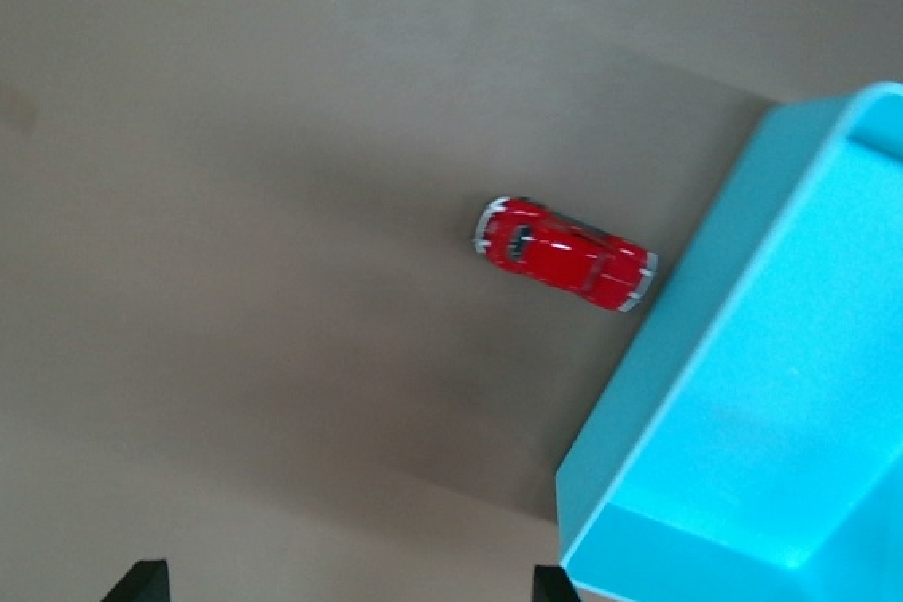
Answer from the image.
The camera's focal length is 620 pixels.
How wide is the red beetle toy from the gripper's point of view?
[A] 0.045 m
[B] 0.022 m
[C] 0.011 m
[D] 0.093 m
[A] 0.045 m
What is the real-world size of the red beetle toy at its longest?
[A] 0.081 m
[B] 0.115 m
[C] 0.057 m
[B] 0.115 m
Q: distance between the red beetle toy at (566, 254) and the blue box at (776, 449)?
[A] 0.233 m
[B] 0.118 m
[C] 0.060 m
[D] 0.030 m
[A] 0.233 m
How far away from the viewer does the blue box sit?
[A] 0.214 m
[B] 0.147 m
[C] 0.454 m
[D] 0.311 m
[C] 0.454 m
